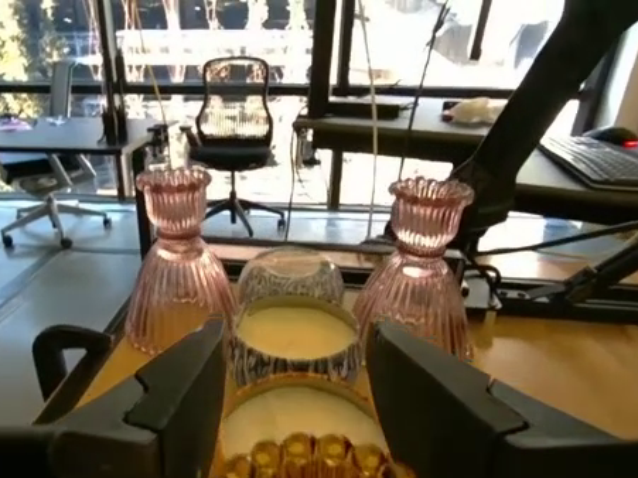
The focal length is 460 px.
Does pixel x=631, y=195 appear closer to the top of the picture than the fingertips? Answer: Yes.
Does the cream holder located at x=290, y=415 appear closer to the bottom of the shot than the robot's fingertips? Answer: Yes.
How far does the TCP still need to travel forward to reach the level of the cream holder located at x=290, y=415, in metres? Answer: Estimated 0.038 metres.
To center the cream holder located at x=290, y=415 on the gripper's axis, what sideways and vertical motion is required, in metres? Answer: Move 0.003 metres right and 0.052 metres down.
